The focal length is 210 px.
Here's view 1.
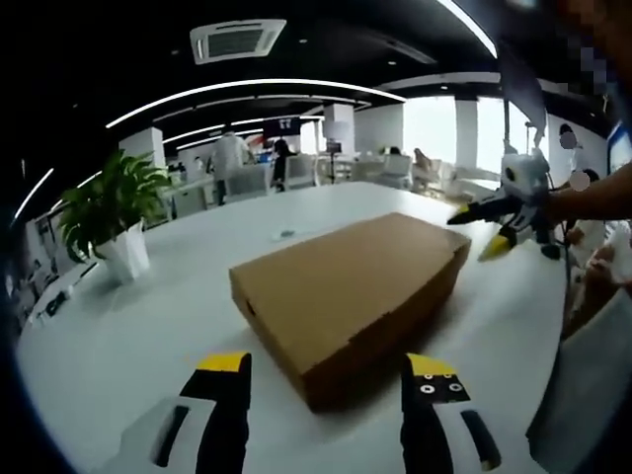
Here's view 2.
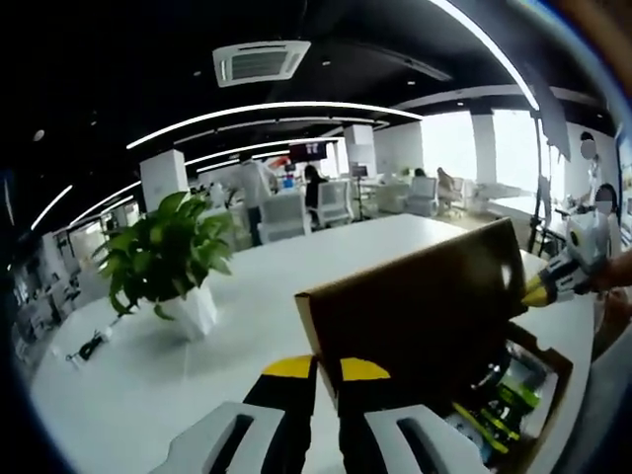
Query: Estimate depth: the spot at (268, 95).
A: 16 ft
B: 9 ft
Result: B: 9 ft
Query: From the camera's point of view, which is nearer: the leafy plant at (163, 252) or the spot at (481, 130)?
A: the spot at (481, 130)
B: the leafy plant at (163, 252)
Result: B: the leafy plant at (163, 252)
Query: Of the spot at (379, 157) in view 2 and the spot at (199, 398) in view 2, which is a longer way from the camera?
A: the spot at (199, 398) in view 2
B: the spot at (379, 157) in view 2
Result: B: the spot at (379, 157) in view 2
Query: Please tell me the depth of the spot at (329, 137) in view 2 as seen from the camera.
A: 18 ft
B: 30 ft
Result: A: 18 ft
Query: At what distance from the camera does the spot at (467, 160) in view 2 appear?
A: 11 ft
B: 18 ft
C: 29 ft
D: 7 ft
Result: A: 11 ft
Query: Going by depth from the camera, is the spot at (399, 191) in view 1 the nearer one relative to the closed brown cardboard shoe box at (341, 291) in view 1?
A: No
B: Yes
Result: A: No
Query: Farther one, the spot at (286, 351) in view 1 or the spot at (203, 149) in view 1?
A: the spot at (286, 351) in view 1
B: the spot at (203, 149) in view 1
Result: B: the spot at (203, 149) in view 1
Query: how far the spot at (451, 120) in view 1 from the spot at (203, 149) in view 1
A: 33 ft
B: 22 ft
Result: B: 22 ft
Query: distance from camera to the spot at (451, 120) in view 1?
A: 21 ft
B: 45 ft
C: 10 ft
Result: C: 10 ft
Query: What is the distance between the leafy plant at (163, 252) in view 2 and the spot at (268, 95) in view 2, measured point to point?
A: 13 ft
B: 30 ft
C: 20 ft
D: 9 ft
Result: A: 13 ft
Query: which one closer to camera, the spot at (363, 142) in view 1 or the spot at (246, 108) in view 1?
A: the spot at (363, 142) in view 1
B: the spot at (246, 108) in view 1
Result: B: the spot at (246, 108) in view 1
